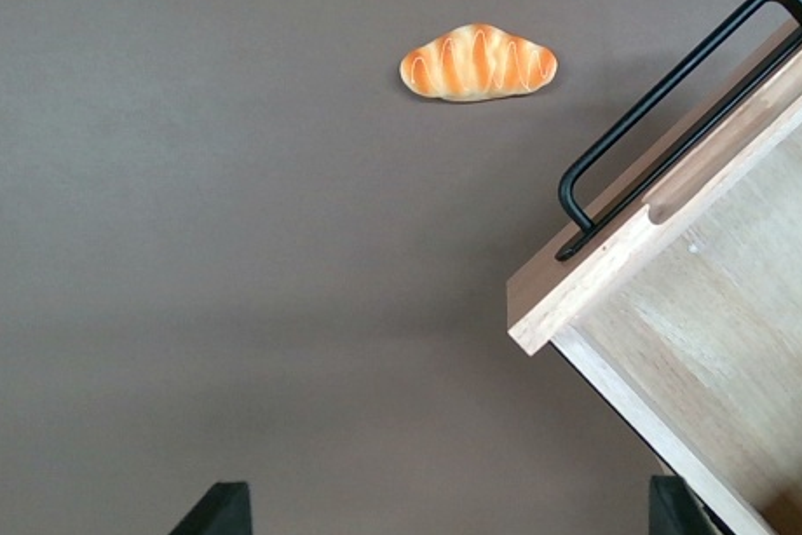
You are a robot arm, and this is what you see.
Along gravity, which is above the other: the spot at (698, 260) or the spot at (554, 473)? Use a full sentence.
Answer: Of the spot at (698, 260) and the spot at (554, 473), the spot at (698, 260) is higher.
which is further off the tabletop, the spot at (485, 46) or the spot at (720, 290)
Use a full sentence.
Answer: Of the spot at (485, 46) and the spot at (720, 290), the spot at (720, 290) is higher.
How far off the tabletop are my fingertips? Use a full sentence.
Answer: To bring its tips level with the tabletop, the hand must descend 46.4 centimeters.
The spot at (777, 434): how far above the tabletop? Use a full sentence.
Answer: Relative to the tabletop, the height of the spot at (777, 434) is 20.9 centimeters.
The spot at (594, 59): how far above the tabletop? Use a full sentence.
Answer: Measured up from the tabletop, the spot at (594, 59) is at 0.0 centimeters.
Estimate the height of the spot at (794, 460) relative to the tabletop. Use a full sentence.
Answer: Measured up from the tabletop, the spot at (794, 460) is at 20.9 centimeters.
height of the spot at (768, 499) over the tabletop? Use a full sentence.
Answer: The spot at (768, 499) is 20.9 centimeters above the tabletop.
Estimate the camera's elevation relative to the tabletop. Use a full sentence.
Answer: The lens's height over the tabletop is 62.3 centimeters.
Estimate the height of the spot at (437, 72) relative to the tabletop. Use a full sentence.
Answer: The spot at (437, 72) is 2.3 centimeters above the tabletop.
